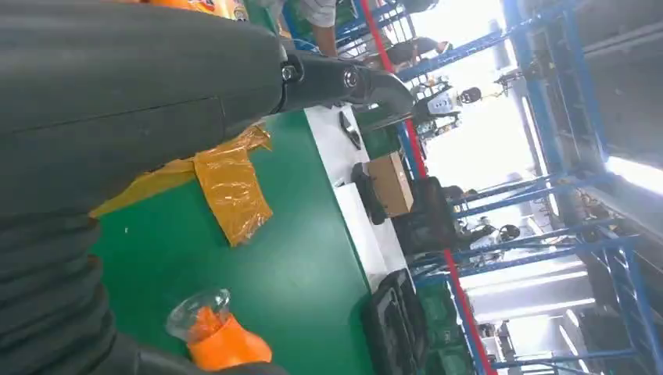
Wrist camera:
- What depth would a depth sensor at the camera report for the spot at [207, 312]? Roughly is fine.
- 30 centimetres
- Length of the straight line joining the spot at [370, 329] and the spot at [192, 314]? Roughly is fine.
- 49 centimetres
- Say the depth of the spot at [389, 191]. Roughly is fine.
- 110 centimetres
- What distance separates the spot at [182, 313] from the camera? Roughly is fine.
- 29 centimetres
- What distance is the spot at [208, 325] from the camera at? Roughly is fine.
- 29 centimetres
- what is distance of the spot at [370, 329] to the camera
Roughly is fine.
- 70 centimetres
- What's the range from the camera to the spot at [192, 314]? Roughly is fine.
- 29 centimetres
- Estimate the distance that separates the spot at [207, 312] and the spot at [210, 337]. Roughly is fine.
- 2 centimetres
